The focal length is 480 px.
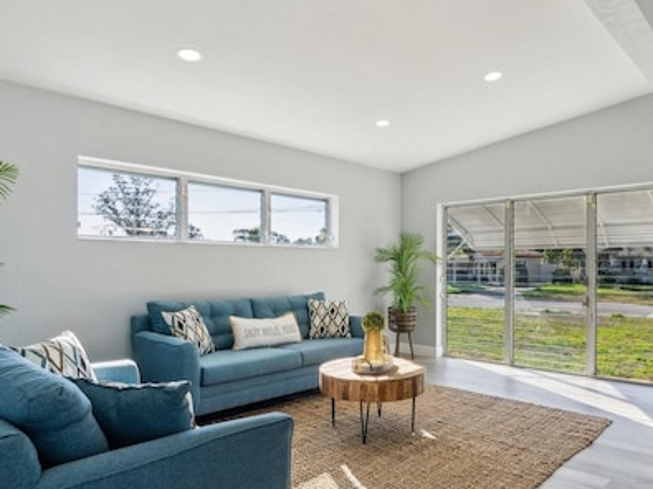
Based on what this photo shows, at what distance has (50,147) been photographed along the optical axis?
387 cm

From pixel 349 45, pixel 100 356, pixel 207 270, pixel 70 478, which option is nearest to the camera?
pixel 70 478

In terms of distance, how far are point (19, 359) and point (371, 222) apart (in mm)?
4887

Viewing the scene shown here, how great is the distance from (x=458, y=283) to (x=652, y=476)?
12.1 feet

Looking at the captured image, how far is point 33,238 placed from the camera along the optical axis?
147 inches

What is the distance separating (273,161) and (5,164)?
2.40m

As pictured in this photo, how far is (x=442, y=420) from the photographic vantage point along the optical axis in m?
3.54

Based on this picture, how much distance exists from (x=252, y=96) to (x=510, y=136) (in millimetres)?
3024

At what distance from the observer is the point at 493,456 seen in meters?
2.84

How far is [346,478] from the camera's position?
8.69 ft

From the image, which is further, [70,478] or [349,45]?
[349,45]

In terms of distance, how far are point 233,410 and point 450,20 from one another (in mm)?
3345

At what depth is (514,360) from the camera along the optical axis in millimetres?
5465

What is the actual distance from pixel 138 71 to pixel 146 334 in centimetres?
195

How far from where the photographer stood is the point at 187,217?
4.66 meters

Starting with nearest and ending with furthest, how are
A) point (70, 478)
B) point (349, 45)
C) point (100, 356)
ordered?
point (70, 478) → point (349, 45) → point (100, 356)

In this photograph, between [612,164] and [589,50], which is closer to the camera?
[589,50]

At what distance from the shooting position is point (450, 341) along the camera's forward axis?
615 centimetres

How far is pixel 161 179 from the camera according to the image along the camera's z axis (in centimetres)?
459

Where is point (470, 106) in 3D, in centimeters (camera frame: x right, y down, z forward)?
(136, -128, 450)

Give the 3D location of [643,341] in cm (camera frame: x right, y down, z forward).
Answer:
(321, 98, 455)

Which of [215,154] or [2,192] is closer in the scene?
[2,192]

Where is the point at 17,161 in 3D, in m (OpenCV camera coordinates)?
(-2.18, -0.58, 3.71)
